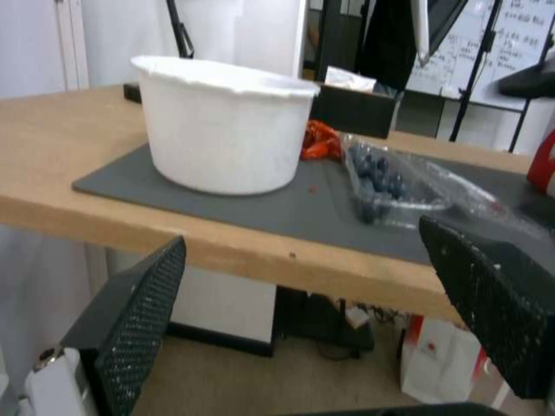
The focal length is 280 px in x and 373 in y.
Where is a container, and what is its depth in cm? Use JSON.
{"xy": [226, 125], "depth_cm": 26.9}
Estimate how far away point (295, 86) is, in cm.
42.1
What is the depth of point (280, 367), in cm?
111.2
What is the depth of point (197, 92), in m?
0.255
